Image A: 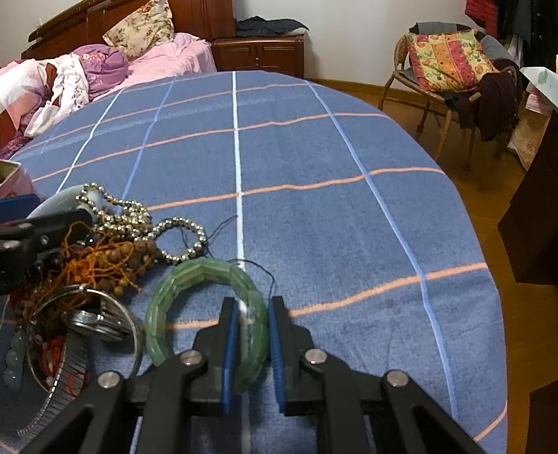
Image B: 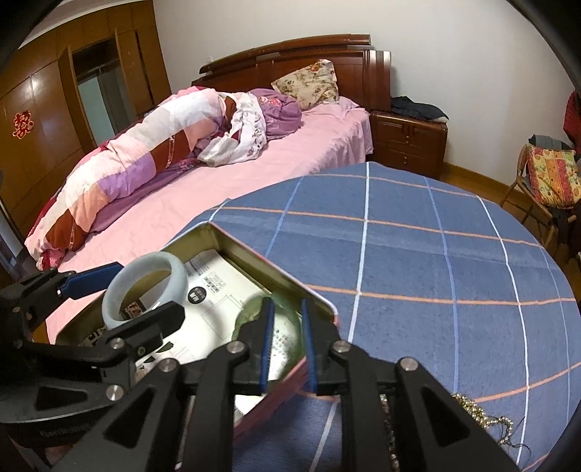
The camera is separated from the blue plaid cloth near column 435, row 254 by 7.2 inches.
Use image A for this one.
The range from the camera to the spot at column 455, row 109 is 32.0 inches.
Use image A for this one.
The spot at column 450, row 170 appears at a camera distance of 47.0 inches.
